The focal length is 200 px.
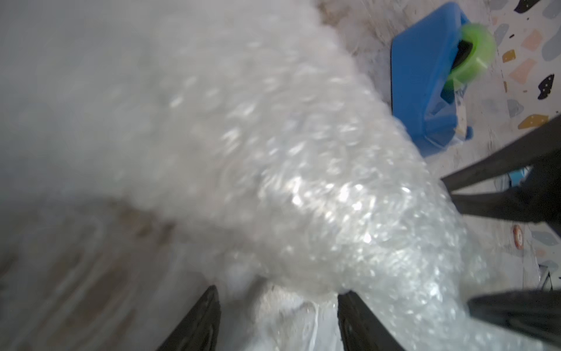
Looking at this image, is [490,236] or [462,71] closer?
[462,71]

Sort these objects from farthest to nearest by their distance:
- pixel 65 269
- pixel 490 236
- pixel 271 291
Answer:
pixel 490 236 > pixel 271 291 > pixel 65 269

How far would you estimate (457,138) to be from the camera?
16.1cm

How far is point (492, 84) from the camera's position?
39.0 cm

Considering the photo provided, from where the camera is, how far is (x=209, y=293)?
8.6 cm

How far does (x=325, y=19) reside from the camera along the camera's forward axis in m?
0.158

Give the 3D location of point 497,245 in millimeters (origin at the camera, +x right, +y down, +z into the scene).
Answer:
(349, 93, 311)

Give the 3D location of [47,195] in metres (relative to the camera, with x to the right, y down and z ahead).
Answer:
(-0.086, 0.005, 0.073)

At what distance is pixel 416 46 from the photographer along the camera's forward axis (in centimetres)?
18.0

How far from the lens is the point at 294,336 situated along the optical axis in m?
0.119

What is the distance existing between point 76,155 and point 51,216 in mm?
23

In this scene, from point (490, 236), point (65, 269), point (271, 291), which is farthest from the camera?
point (490, 236)

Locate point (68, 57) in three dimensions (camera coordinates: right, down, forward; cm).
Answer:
(-8.5, -4.7, 8.0)

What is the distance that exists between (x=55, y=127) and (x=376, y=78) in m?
0.224

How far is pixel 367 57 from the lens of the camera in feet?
0.601

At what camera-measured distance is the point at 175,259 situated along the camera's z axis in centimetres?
9.2

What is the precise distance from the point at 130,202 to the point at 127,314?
0.043 metres

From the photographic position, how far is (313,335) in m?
0.125

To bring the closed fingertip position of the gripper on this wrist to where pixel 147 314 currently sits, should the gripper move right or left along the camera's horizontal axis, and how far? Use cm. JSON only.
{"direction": "left", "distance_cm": 5.6}

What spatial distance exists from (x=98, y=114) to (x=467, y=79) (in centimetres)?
25.6

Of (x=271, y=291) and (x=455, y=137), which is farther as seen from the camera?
(x=455, y=137)

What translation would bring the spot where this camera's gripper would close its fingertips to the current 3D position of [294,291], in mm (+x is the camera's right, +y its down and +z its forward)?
(10, 11, 24)

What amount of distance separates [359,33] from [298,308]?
0.218m

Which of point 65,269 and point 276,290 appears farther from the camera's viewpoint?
point 276,290

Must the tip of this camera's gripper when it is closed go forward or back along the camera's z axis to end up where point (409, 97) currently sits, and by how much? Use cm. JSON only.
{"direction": "forward", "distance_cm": 8.1}

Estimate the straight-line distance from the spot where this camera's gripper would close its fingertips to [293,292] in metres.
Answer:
0.030
